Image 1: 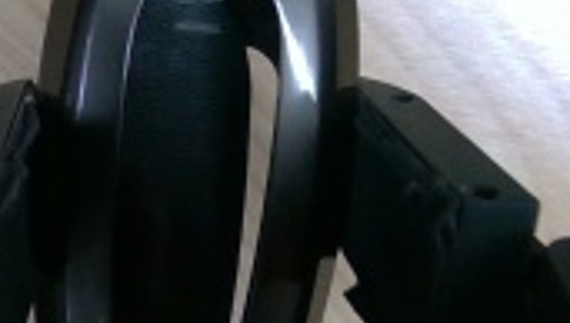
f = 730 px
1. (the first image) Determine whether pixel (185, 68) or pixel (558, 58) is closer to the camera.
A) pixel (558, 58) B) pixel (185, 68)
B)
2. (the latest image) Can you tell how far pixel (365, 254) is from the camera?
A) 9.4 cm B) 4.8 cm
A)
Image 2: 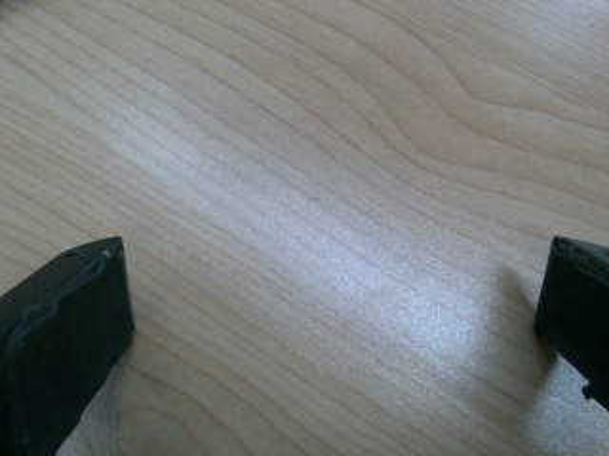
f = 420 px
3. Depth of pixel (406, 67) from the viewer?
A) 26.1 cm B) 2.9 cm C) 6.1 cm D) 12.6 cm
D)
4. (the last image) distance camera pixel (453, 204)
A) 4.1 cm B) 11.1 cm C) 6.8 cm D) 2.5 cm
B)
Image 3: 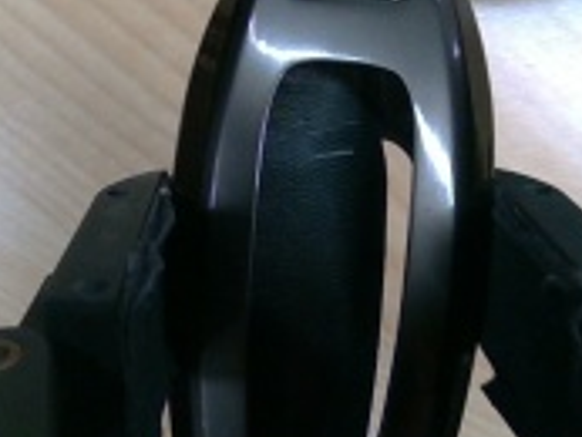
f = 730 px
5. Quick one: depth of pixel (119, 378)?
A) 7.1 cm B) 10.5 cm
A)
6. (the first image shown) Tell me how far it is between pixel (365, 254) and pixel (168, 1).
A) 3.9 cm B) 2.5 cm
A)
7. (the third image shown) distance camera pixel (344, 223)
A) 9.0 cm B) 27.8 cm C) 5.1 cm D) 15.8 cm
A)
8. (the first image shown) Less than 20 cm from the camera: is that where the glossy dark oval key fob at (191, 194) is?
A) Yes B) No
A)
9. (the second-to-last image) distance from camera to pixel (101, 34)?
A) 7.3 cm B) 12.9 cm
B)
